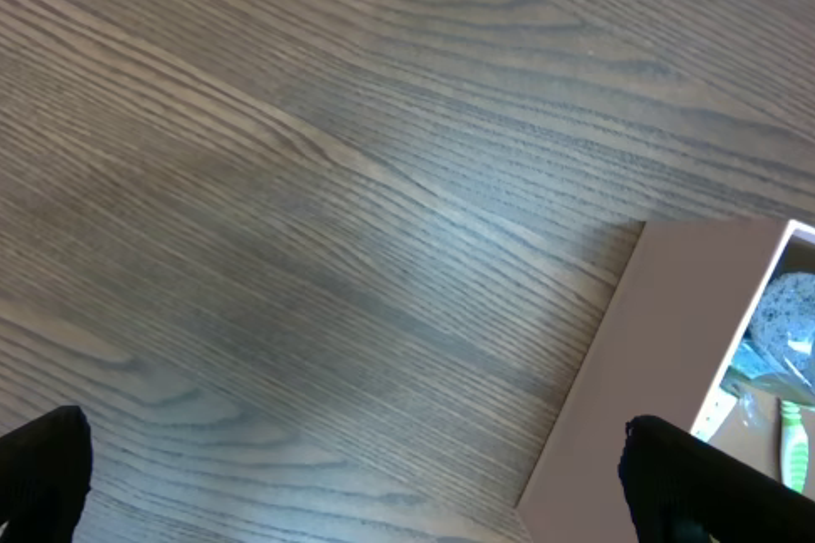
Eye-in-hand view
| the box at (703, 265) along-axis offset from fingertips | 14 cm |
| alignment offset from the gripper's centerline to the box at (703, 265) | right by 16 cm; down by 4 cm |
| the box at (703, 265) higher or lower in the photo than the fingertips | higher |
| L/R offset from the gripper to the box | right by 16 cm |
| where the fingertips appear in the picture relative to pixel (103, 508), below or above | above |
